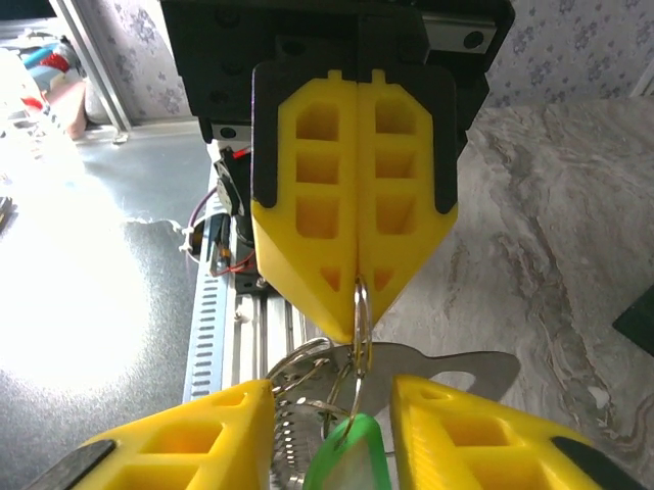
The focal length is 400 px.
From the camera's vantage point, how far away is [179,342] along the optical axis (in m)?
0.451

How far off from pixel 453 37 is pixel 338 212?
0.240 ft

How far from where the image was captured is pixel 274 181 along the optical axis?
93 mm

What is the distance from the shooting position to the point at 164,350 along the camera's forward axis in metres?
0.445

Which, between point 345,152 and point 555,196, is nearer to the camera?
point 345,152

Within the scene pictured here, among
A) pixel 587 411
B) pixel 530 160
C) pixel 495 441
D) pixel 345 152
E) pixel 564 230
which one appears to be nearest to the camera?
pixel 495 441

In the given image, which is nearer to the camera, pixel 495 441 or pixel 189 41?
pixel 495 441

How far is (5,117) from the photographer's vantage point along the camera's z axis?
0.537m

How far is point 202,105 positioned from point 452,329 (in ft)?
1.289

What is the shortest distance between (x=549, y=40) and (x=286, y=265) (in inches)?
32.34

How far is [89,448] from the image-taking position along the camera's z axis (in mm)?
62

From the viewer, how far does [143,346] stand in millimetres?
449

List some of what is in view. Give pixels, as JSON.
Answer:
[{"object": "key", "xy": [345, 464]}, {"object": "keyring", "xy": [361, 314]}]

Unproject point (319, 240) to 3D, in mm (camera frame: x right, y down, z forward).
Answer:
(-2, -1, 93)

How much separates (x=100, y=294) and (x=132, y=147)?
30.2cm

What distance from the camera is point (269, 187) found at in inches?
3.66

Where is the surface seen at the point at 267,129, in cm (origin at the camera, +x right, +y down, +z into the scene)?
(-1.5, -2.8, 9.5)

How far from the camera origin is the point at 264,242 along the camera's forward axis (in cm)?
9.6
